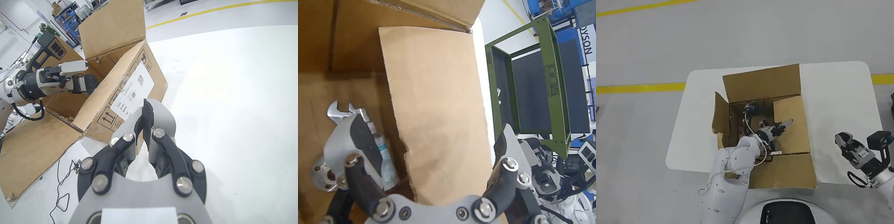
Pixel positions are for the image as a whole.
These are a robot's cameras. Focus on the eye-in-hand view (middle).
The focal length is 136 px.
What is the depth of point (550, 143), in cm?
68.1
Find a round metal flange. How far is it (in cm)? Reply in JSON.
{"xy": [319, 175], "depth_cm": 17.8}
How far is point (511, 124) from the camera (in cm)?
109.9
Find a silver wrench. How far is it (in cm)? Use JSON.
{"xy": [333, 112], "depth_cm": 19.8}
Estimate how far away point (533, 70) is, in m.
1.17
